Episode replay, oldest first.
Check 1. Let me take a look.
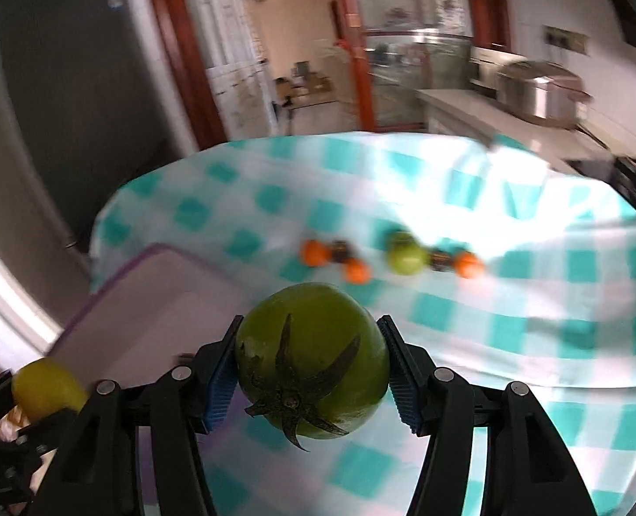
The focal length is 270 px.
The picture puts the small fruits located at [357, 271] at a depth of 42 centimetres.
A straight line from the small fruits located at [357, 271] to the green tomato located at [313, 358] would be 34 centimetres long.
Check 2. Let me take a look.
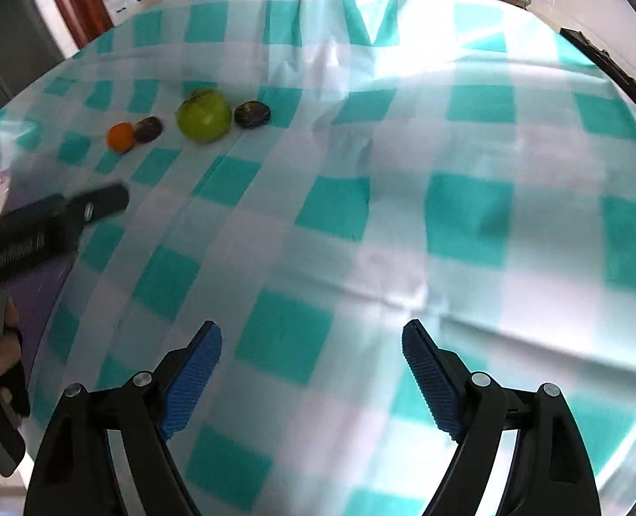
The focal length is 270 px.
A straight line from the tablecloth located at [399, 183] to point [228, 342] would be 16 centimetres long.
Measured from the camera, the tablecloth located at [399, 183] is 17 centimetres away.
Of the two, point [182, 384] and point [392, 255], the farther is point [392, 255].
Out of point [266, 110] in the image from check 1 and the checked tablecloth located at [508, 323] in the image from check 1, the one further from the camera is point [266, 110] in the image from check 1.
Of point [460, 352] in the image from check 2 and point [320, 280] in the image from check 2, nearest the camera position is point [460, 352] in the image from check 2.
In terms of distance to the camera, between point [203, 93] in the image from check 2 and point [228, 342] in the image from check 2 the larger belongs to point [203, 93] in the image from check 2.
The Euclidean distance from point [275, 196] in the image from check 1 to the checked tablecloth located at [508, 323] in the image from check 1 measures 48 centimetres.
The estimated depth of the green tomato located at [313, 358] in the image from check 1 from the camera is 8 centimetres.
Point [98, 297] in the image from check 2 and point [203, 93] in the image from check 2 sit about 23 centimetres from each other.
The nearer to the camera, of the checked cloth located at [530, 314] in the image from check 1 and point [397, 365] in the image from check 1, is point [397, 365] in the image from check 1.
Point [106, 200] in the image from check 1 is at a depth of 59 centimetres.
